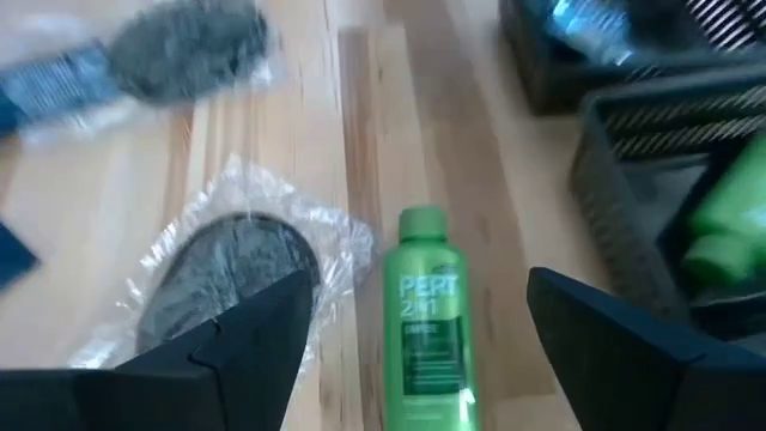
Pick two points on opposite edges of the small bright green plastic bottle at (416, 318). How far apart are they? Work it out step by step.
True size ≈ 3.6 cm
Edges: (384, 318), (469, 318)
Apparent size = 469 - 384 = 85 px
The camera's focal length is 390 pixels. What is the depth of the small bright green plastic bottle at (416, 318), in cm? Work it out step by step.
Depth = focal length × true size / apparent size = 390 × 3.6 / 85 = 16.5 cm
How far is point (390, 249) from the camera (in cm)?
19.9
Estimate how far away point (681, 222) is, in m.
0.204
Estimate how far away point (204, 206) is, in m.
0.206
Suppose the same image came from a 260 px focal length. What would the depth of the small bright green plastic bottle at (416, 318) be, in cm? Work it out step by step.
Depth = focal length × true size / apparent size = 260 × 3.6 / 85 = 11.0 cm
